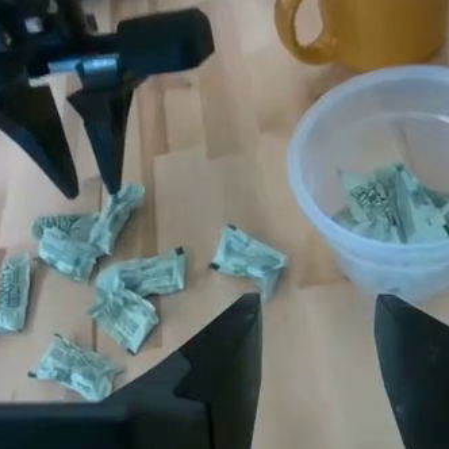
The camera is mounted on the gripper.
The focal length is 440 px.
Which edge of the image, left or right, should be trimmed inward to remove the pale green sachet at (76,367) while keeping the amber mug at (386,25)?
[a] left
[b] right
a
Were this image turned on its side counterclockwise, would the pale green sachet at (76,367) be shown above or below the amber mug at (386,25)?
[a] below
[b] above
a
